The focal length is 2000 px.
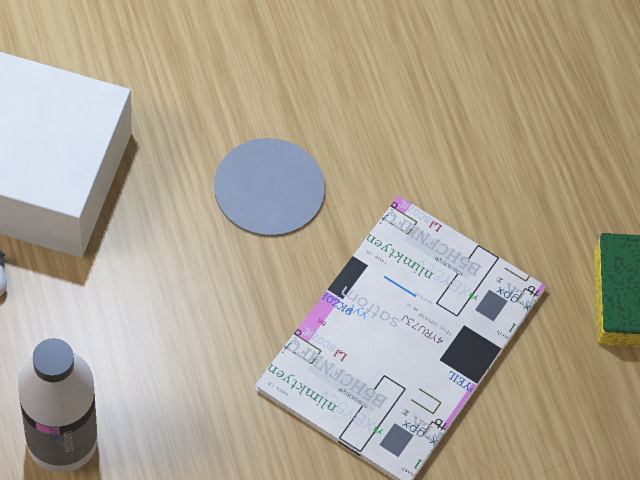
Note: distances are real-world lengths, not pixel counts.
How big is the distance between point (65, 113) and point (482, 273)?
1.235 feet

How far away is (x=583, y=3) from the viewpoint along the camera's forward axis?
6.069ft

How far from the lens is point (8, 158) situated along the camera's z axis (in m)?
1.65

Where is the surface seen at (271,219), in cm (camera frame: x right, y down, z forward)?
(-4.2, -1.8, 171.5)

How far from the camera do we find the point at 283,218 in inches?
67.58

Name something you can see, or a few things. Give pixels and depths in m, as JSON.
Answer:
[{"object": "bottle", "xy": [58, 407], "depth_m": 1.494}]

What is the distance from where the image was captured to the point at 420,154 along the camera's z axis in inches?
69.33

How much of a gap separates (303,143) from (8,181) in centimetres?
27.2

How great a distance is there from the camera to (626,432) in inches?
64.98

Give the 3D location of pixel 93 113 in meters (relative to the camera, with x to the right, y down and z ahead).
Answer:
(-0.189, -0.106, 1.672)

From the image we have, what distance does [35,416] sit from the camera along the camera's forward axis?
4.942 feet

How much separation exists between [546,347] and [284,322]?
22.1 cm

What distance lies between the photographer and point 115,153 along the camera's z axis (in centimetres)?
170.1

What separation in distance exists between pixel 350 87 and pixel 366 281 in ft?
0.65

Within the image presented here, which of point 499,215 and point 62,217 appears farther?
point 499,215

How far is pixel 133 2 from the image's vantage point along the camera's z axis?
5.952ft
